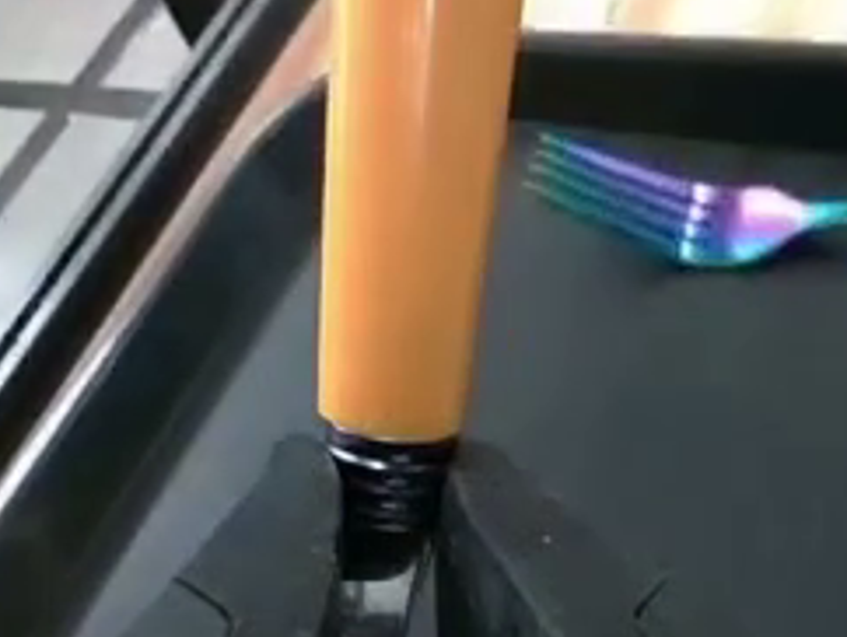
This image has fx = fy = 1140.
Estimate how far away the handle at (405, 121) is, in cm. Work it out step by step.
Actual size: about 1.5 cm
Edge pixels: (328, 118), (507, 126)
Size in the image = sqrt((507 - 328)^2 + (126 - 118)^2) = 179 px
Distance from the camera = focal length * actual size / size in the image = 1140 * 1.5 / 179 = 9.6 cm
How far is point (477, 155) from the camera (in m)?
0.095
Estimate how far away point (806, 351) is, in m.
0.267
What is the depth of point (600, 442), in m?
0.273
